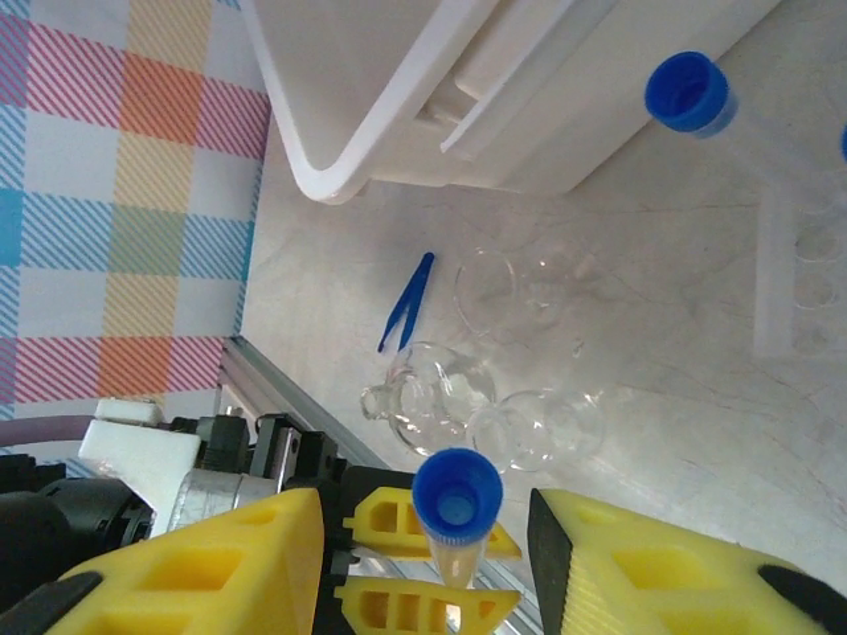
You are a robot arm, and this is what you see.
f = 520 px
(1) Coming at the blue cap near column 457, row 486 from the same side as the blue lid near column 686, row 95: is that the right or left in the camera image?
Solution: right
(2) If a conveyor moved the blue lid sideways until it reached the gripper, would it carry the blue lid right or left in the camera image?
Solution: left
